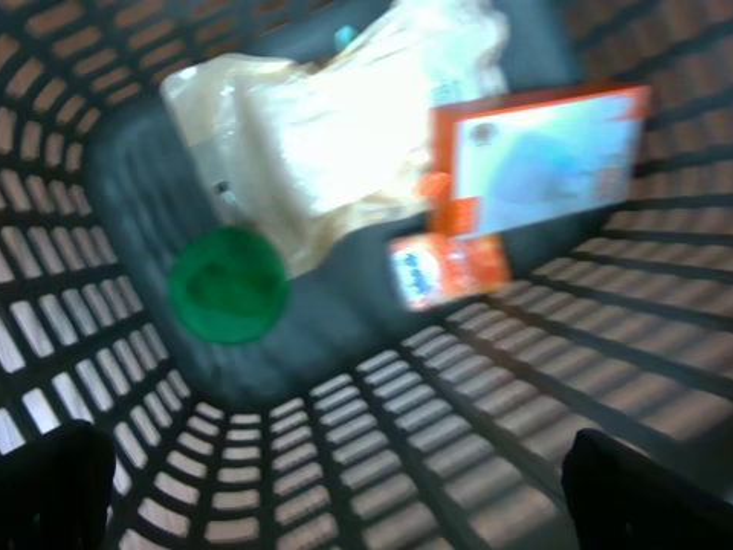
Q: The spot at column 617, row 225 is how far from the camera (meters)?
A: 0.370 meters or so.
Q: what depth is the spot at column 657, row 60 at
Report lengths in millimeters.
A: Depth: 317 millimeters.
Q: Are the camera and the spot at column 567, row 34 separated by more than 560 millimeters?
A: No.
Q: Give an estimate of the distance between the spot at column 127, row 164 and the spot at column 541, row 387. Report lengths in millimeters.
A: About 292 millimeters apart.
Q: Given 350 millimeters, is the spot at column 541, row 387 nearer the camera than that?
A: Yes.
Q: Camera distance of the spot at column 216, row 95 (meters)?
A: The depth is 0.305 meters.
